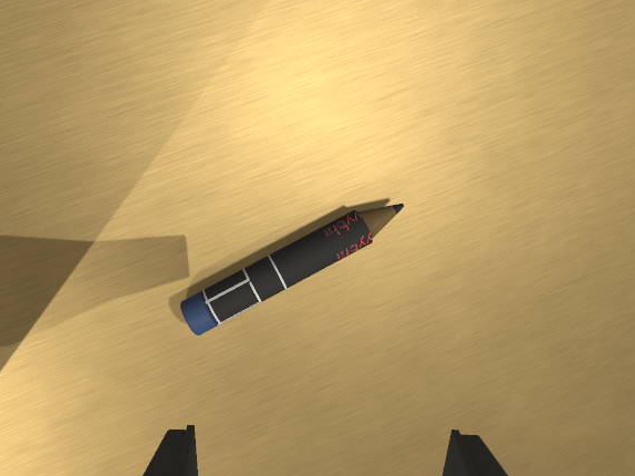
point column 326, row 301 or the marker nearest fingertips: marker
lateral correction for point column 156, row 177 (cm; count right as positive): -5.9
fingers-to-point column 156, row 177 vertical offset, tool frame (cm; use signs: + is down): -3.0
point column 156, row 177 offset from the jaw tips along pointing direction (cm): 10.7
